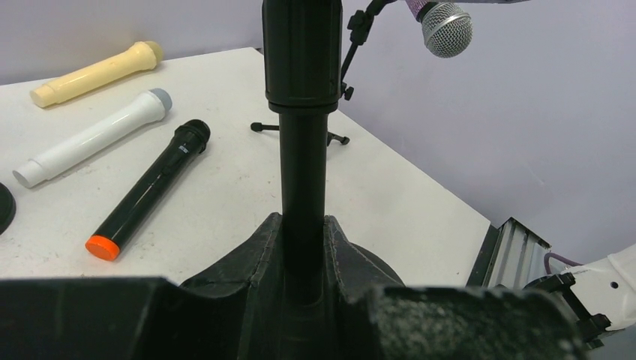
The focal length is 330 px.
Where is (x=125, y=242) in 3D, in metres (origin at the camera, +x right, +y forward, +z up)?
(-0.213, 0.360, -0.065)

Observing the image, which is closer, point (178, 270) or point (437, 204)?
point (178, 270)

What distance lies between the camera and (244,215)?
1.516ft

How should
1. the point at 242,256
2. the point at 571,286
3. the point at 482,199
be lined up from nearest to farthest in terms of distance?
1. the point at 242,256
2. the point at 571,286
3. the point at 482,199

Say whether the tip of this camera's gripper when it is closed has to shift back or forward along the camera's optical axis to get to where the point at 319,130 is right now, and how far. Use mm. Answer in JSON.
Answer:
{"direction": "back", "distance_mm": 43}

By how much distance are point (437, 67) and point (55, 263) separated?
0.68m

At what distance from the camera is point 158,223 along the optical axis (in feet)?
1.34

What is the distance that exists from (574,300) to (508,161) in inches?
13.95

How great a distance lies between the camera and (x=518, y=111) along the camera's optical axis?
1.961ft

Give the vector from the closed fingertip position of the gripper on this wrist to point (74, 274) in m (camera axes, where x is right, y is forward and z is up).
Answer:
(-0.248, 0.186, -0.077)

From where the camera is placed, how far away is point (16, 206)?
1.187ft

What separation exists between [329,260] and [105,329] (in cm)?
6.5

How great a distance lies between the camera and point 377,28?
684 mm

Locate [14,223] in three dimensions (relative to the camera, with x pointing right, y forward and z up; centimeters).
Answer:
(-32.8, 34.9, -4.3)

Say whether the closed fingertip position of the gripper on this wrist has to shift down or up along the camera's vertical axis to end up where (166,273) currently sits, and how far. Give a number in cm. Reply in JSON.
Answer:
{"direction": "down", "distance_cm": 8.5}

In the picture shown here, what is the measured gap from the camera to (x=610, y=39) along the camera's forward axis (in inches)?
19.35

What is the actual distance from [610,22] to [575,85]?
9.4cm

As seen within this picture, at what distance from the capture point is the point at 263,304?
7.3 centimetres

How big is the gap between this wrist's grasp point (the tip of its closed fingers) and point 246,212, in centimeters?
33.3

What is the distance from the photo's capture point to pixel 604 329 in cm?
33.1

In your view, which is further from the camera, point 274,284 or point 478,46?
point 478,46

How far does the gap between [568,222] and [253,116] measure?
648mm

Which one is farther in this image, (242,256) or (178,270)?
(178,270)

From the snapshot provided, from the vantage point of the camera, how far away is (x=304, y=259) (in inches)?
5.04

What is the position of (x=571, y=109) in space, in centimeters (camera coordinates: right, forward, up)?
(43.9, 55.3, 12.8)

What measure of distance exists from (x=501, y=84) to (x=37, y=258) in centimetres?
73.4

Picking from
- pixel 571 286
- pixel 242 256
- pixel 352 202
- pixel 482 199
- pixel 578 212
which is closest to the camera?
pixel 242 256
